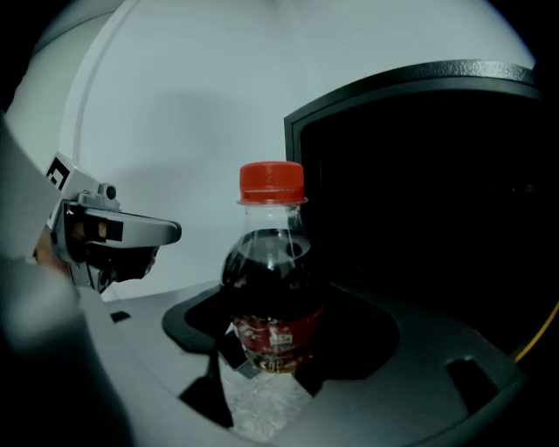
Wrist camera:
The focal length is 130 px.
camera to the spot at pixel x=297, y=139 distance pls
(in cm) I'd say 17.9 cm.
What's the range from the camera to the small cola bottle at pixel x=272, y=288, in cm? It's about 5.5 cm away.
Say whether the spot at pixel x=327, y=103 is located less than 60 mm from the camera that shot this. No
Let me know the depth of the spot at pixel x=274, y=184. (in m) 0.057 m.
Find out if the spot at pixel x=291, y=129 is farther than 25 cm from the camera No
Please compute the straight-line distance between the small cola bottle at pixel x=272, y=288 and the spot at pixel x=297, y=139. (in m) About 0.200 m apart.
